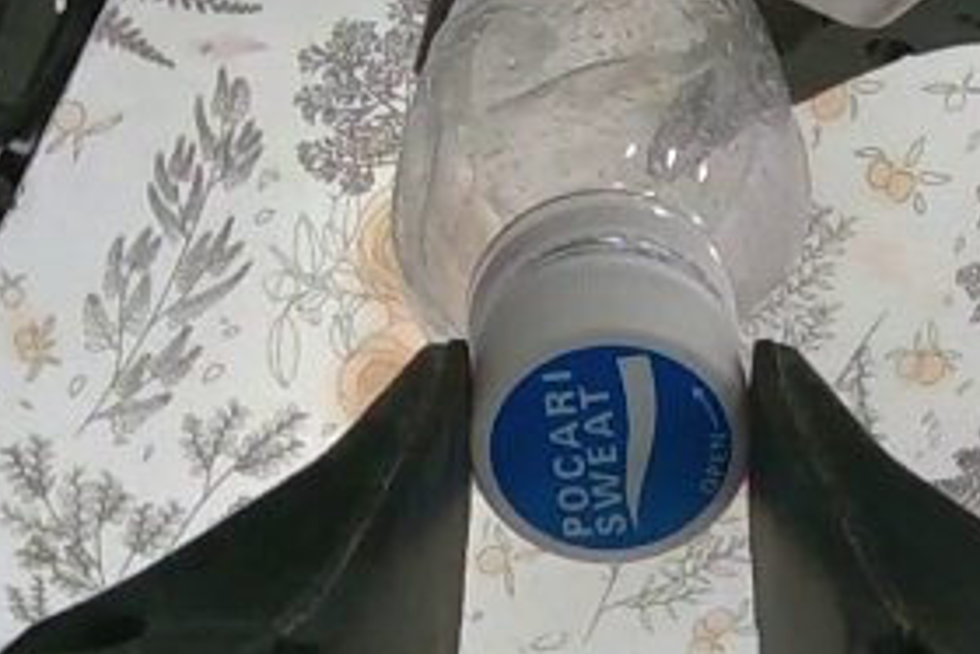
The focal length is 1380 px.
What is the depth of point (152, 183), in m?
0.379
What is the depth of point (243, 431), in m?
0.396
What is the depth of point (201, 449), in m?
0.394
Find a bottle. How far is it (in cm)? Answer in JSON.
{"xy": [600, 190], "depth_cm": 17.2}
